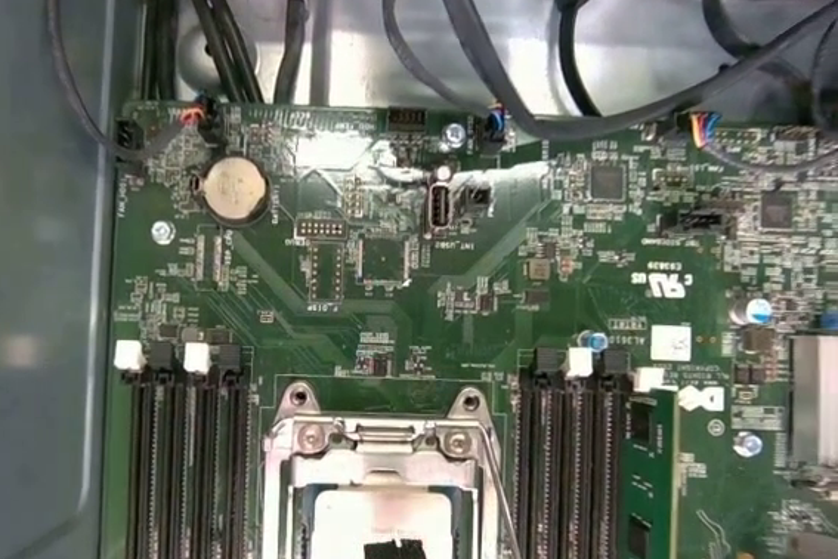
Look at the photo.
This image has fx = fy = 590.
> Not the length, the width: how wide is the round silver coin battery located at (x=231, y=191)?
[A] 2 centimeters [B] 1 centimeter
A
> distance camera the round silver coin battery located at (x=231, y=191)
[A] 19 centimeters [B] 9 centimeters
A
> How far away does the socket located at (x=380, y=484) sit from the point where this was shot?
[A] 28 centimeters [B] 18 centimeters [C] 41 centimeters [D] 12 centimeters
B
